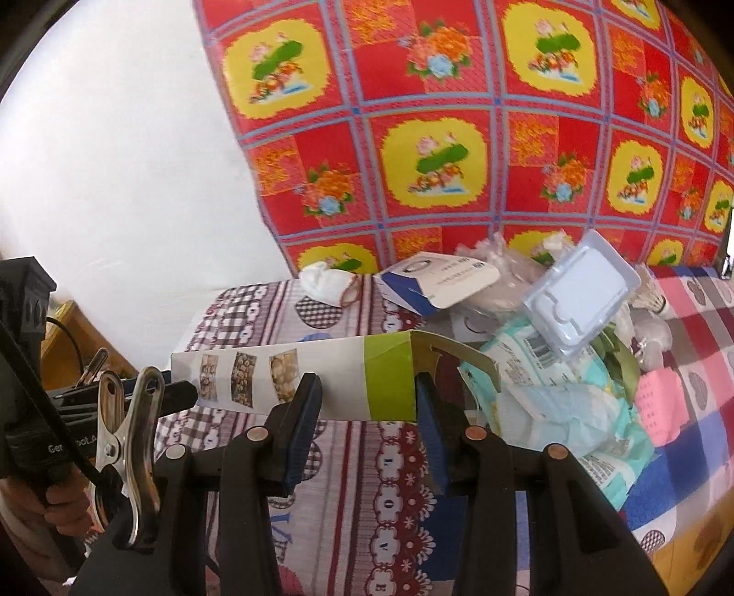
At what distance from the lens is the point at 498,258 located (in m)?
0.297

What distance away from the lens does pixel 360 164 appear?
28.5 cm

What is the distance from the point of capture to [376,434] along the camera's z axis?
0.795ft

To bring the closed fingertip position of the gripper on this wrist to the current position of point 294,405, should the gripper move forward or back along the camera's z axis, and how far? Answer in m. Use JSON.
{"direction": "back", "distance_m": 0.034}

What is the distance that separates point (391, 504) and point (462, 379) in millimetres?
138

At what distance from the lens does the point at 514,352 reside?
0.223 m

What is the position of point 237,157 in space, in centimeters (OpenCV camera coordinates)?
(-16.2, -18.7, 28.9)

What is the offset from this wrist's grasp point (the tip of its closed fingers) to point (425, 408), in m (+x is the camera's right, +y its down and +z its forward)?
(0.020, 0.000, -0.033)

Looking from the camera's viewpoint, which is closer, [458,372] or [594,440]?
[594,440]

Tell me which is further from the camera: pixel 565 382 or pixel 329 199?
pixel 329 199

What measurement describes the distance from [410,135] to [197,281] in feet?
1.454

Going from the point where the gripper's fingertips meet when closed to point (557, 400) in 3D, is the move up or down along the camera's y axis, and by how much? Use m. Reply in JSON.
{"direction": "down", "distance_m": 0.028}

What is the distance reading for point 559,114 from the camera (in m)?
0.201

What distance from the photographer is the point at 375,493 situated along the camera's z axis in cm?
20.3

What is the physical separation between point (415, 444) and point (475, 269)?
0.165m

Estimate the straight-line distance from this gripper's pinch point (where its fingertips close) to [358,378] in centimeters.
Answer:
1.0

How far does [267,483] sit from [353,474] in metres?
0.184

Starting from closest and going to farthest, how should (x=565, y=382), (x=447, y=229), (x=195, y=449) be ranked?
1. (x=565, y=382)
2. (x=195, y=449)
3. (x=447, y=229)

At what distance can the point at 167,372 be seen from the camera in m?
0.180

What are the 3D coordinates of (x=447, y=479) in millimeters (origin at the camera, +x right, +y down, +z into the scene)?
(22, 47, 65)

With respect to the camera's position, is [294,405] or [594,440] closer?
[294,405]

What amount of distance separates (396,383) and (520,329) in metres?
0.181

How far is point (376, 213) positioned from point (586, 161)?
280 mm

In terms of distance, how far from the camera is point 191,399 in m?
0.154

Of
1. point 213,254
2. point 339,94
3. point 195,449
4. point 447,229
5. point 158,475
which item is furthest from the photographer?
point 213,254

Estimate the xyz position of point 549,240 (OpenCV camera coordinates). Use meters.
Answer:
(0.179, -0.066, 0.233)

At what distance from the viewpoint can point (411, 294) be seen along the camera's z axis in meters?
0.259
